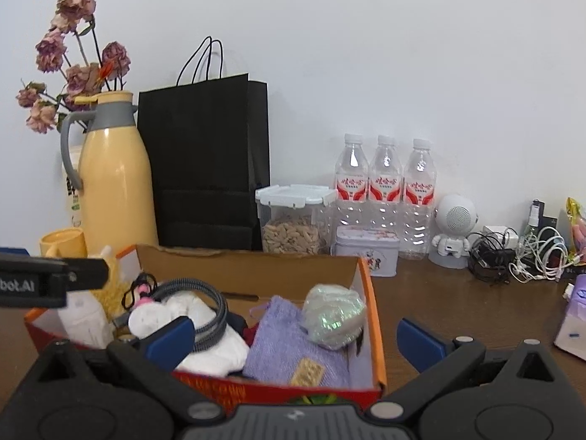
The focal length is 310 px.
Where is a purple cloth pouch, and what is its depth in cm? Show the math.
Pixel: (281, 345)
Endpoints: (256, 334), (348, 367)
Size in the image = √((348 − 256)² + (367 − 334)²) = 98 px
Actual size ≈ 9.0 cm
Depth = focal length × actual size / size in the image = 310 × 9.0 / 98 = 28.5 cm
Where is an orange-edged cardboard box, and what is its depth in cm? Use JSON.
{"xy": [248, 278], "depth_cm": 41.5}
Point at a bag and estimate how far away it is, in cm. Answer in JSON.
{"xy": [204, 133], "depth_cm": 50.8}
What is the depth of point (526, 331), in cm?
32.5
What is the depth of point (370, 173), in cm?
55.2
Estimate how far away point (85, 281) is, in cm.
14.2
